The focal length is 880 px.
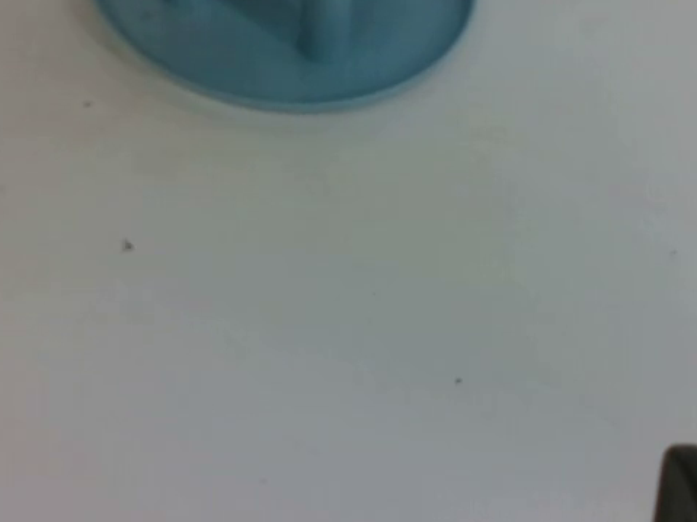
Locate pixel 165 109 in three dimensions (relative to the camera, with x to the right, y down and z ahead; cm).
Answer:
(-8.0, -6.6, 38.9)

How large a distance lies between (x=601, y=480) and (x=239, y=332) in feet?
0.48

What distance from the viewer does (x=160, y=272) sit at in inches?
13.69

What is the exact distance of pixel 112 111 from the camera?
1.265 feet

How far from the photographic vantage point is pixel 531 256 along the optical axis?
36.9 cm

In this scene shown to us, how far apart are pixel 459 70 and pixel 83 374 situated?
221 millimetres

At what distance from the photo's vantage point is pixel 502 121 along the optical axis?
0.41 metres

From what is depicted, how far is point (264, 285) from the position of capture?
1.146ft

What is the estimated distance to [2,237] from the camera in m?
0.35

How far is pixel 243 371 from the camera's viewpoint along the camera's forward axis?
0.33 meters

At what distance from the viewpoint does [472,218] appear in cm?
37.7

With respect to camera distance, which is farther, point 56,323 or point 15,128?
point 15,128

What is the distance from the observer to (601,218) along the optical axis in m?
0.38

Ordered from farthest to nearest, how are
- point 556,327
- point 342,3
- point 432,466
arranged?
point 342,3
point 556,327
point 432,466

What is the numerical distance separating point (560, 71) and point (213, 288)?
7.99 inches

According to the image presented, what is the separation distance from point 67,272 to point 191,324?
0.05 meters

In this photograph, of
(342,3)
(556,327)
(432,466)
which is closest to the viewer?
(432,466)

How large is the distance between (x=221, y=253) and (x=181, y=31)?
0.12 m

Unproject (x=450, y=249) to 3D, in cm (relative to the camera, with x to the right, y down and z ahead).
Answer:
(4.3, -0.5, 36.7)

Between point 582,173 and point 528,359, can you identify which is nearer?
point 528,359

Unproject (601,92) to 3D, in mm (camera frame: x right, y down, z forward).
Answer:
(121, -81, 423)

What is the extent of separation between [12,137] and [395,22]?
0.597 ft
